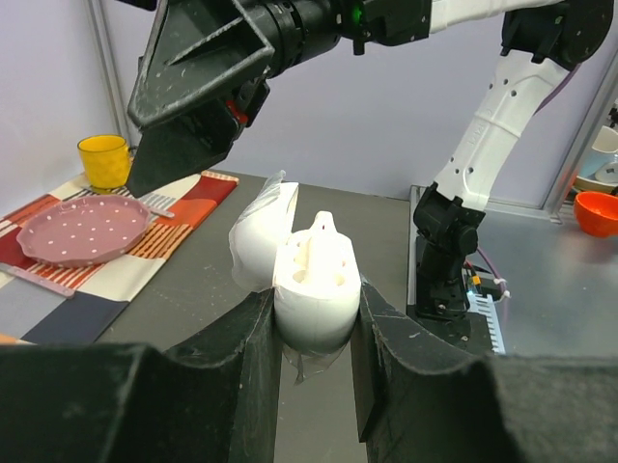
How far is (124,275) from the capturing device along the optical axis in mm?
563

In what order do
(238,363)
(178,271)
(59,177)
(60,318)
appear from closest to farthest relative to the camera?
(238,363)
(60,318)
(178,271)
(59,177)

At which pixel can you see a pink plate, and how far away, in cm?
(82,227), 64.1 cm

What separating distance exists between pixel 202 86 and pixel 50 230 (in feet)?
1.914

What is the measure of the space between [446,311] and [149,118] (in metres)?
0.473

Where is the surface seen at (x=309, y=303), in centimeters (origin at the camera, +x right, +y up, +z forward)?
(-0.1, -1.8, 9.6)

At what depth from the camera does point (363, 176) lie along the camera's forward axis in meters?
0.875

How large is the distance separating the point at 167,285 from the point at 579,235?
77.0cm

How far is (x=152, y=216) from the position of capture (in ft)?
2.278

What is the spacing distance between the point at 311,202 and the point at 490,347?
433 mm

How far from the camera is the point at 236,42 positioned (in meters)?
0.205

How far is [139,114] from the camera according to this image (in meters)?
0.178

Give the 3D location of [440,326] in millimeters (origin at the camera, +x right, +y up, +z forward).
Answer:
(175, -131, 520)

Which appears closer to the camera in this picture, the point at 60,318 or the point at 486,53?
the point at 60,318

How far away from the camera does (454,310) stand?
534 millimetres

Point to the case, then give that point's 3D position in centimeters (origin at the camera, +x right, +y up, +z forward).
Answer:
(315,289), at (0.0, -1.5, 9.8)

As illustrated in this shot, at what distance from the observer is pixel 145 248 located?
0.617 metres

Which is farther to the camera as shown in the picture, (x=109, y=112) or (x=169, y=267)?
(x=109, y=112)

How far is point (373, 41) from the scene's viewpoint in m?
0.312
